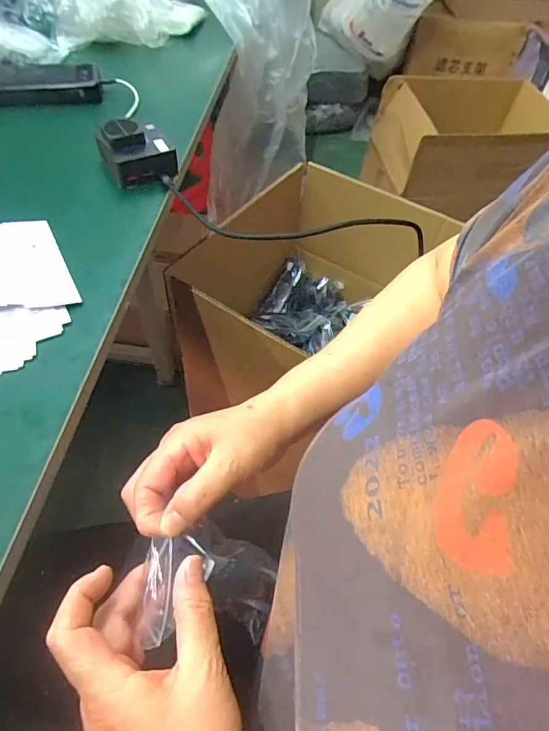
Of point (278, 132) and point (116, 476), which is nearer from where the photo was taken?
point (278, 132)

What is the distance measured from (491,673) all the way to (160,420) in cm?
118.0

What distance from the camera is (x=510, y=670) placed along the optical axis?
129mm

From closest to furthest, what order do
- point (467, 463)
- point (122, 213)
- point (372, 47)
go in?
point (467, 463)
point (122, 213)
point (372, 47)

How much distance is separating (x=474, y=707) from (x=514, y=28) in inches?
107.90

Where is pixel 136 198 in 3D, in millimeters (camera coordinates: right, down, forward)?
(-161, -195, 526)

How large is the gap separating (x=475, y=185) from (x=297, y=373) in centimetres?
136.6

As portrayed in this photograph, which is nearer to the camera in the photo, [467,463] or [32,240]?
[467,463]

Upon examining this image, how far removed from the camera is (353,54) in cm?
206.0

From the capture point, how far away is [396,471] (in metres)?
0.18

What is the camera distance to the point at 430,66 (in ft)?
7.02

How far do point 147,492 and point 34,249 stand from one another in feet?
0.95

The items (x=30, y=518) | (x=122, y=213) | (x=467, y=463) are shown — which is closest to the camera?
(x=467, y=463)

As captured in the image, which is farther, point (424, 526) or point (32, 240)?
point (32, 240)

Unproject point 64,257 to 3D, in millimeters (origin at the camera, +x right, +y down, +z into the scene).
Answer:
(-206, -106, 443)

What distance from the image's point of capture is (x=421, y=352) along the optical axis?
0.20 m

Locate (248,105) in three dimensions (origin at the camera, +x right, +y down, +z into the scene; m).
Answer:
(-0.053, -0.529, 0.919)

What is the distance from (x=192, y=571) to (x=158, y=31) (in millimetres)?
875

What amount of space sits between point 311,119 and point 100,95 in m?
1.93

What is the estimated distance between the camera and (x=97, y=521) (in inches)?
43.55

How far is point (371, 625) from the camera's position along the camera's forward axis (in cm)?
16.9

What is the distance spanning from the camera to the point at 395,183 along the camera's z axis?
163.8 cm

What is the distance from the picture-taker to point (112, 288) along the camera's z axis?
1.413 ft
